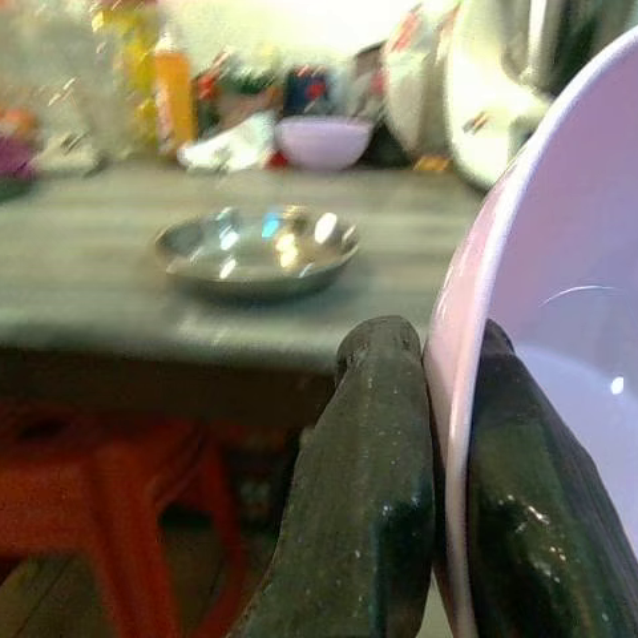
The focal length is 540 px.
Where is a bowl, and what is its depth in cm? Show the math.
Position in the image: (324, 142)
Edges: (278, 143), (367, 143)
Span in pixels = 367 - 278 = 89 px
True span ≈ 13.3 cm
Depth = focal length × true span / span in pixels = 540 × 13.3 / 89 = 80.7 cm
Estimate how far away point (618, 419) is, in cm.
13.8
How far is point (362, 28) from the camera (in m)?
0.899
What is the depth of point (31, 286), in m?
0.395
